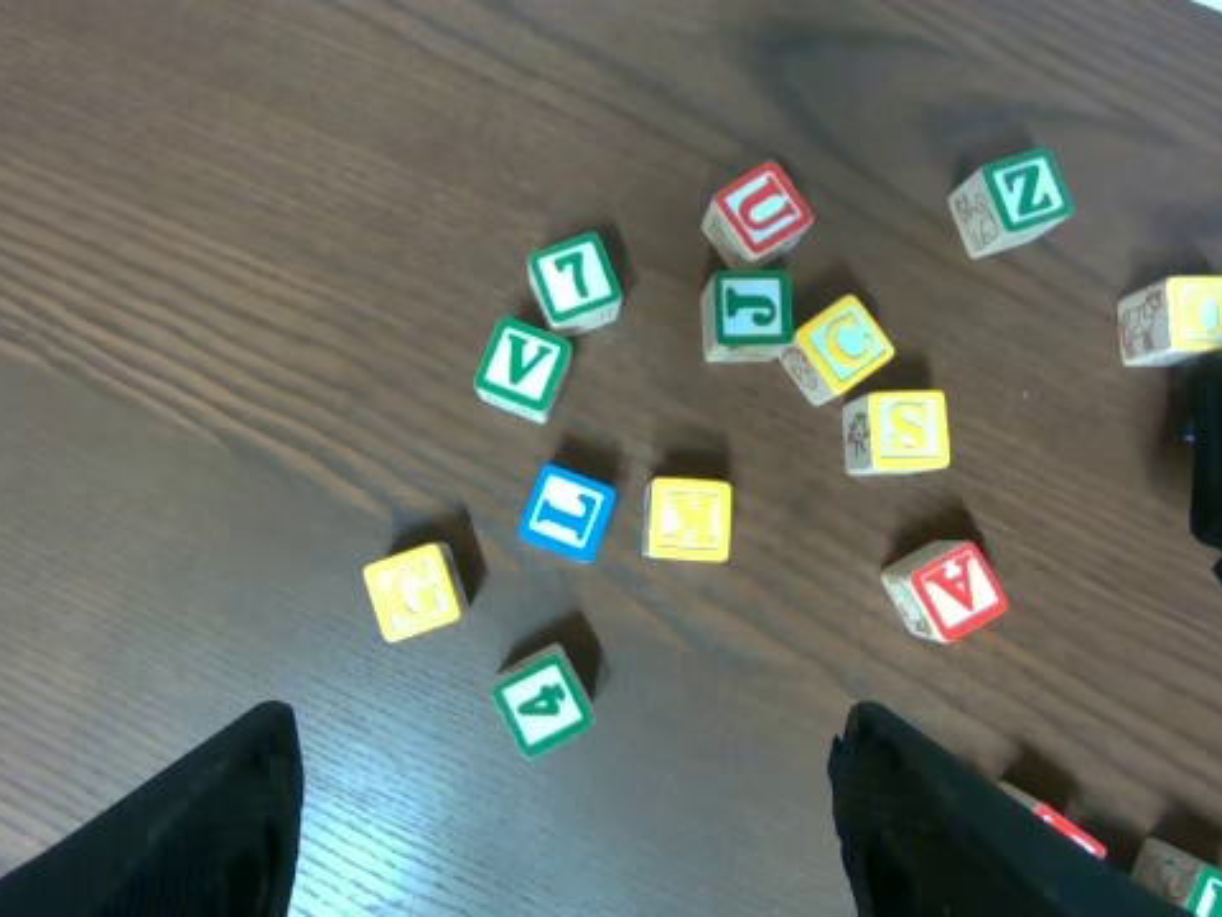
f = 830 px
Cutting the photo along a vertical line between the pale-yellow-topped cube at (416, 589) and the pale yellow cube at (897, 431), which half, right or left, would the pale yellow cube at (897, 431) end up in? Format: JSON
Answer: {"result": "right"}
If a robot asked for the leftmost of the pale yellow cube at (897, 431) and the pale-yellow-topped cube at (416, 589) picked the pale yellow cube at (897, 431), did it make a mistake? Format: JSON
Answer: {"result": "yes"}
